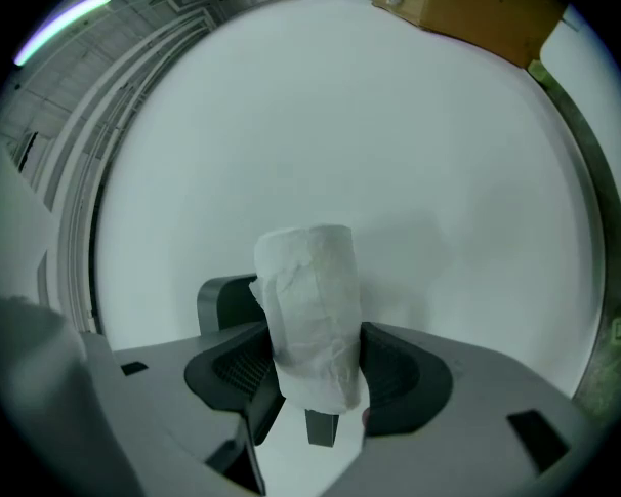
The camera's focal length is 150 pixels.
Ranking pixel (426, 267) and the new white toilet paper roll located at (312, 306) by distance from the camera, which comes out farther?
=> Pixel (426, 267)
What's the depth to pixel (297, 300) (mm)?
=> Approximately 75 mm
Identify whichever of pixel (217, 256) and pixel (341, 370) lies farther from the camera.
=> Pixel (217, 256)
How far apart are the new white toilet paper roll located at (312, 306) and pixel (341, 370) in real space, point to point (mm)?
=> Approximately 45 mm
